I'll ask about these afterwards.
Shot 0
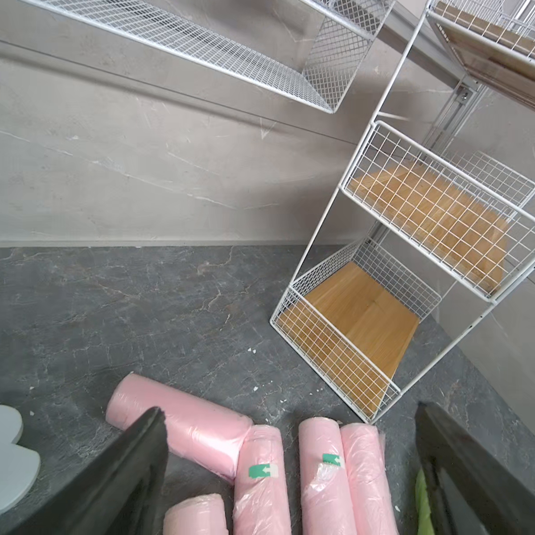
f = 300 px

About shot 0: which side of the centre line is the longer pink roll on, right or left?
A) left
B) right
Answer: B) right
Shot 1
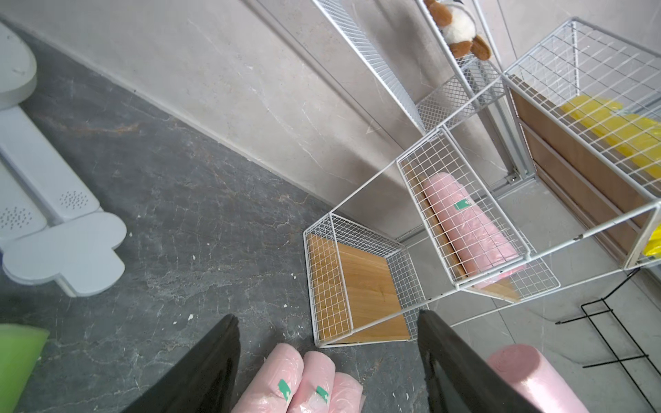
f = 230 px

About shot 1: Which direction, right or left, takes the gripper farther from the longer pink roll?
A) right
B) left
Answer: B) left
